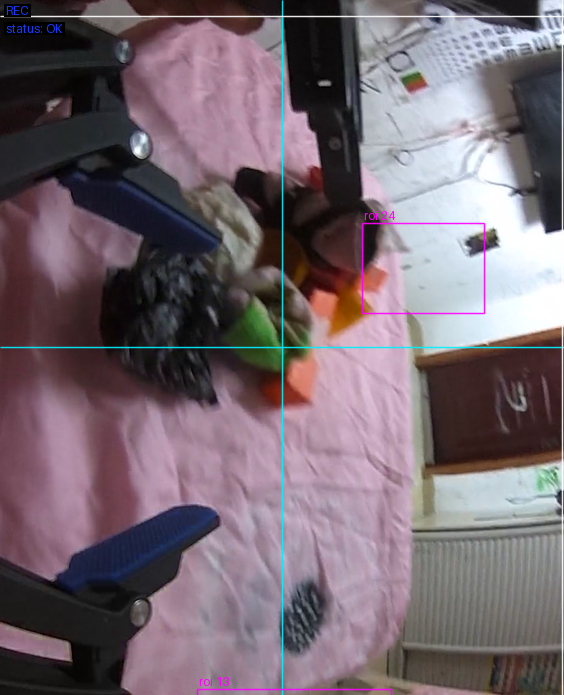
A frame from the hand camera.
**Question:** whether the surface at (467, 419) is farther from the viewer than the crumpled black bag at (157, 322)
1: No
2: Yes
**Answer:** 2

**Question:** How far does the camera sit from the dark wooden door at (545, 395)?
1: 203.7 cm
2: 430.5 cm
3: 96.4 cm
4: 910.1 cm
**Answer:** 1

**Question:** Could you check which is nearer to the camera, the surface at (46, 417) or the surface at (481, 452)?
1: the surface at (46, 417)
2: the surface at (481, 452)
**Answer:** 1

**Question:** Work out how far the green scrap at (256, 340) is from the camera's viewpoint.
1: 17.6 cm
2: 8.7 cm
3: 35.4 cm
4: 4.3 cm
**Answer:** 1

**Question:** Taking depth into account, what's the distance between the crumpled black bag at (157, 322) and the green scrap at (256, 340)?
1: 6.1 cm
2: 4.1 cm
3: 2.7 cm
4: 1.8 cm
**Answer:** 1

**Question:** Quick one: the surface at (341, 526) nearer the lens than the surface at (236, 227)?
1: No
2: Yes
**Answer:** 1

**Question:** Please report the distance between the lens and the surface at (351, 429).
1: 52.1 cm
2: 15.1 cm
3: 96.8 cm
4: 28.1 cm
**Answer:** 4

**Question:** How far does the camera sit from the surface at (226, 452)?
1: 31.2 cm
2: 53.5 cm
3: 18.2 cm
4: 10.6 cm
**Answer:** 3

